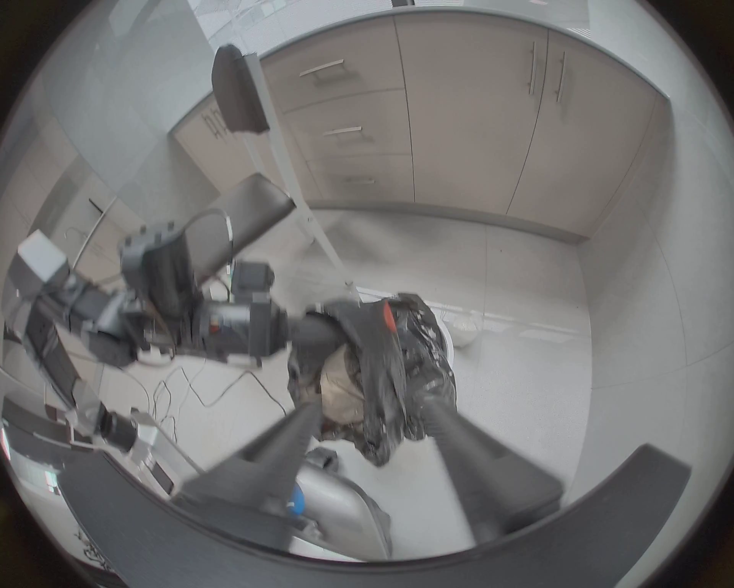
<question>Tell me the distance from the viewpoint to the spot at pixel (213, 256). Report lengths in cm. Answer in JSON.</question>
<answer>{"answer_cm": 38.3}</answer>
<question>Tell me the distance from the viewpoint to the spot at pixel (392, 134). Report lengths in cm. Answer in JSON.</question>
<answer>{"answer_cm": 54.0}</answer>
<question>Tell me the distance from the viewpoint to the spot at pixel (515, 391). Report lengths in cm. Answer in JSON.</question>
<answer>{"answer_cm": 49.7}</answer>
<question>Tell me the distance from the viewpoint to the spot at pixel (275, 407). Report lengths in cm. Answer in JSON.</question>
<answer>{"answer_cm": 62.8}</answer>
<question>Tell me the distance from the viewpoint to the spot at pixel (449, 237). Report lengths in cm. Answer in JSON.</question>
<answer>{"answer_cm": 79.9}</answer>
